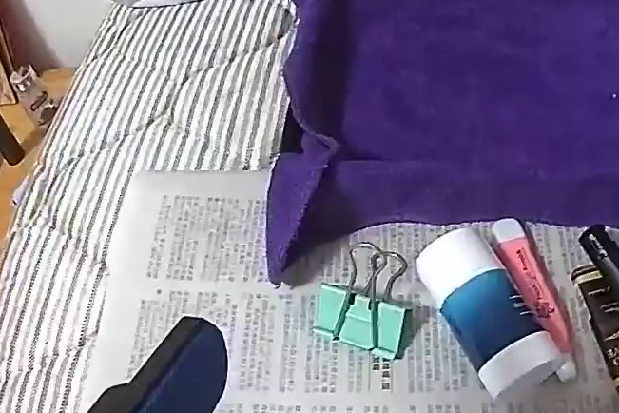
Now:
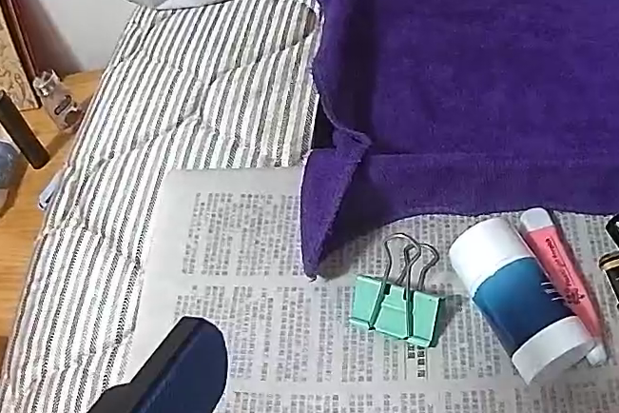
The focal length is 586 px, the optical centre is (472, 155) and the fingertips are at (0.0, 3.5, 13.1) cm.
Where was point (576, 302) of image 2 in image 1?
[546, 316]
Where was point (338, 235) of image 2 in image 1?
[304, 242]
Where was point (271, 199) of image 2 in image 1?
[238, 203]
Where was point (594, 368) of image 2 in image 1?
[564, 384]
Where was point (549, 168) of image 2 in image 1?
[522, 178]
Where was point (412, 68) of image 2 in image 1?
[385, 73]
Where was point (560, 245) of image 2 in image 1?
[531, 258]
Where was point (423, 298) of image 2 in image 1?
[389, 309]
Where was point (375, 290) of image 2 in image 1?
[339, 300]
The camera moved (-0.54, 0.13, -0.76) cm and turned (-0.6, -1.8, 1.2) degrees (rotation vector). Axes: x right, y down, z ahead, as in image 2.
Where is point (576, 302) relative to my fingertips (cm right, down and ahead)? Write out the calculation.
Same point in image 1: (546, 316)
Lens distortion: small
Corrected for the turn = (546, 316) rotated by (0.6, 1.8, -1.2) degrees = (568, 308)
Shift in x = 568 − 576 = -8 px, too small to triangulate
Estimated depth ≈ 26.9 cm
Right of the camera ≈ 4.9 cm
Down from the camera ≈ 7.0 cm
Offset = (right, down, depth) − fingertips = (4.9, 7.0, 26.9) − (0.0, 3.5, 13.1) = (4.9, 3.5, 13.8) cm
Is that point where the fingertips would close? no
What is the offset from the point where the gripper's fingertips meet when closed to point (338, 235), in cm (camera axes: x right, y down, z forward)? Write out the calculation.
Same point in image 1: (304, 242)
Lens distortion: too large to triangulate
Estimated depth ≈ 29.1 cm
Right of the camera ≈ -6.8 cm
Down from the camera ≈ 4.1 cm
Offset = (right, down, depth) − fingertips = (-6.8, 4.1, 29.1) − (0.0, 3.5, 13.1) = (-6.8, 0.6, 16.0) cm
Is that point where the fingertips would close? no
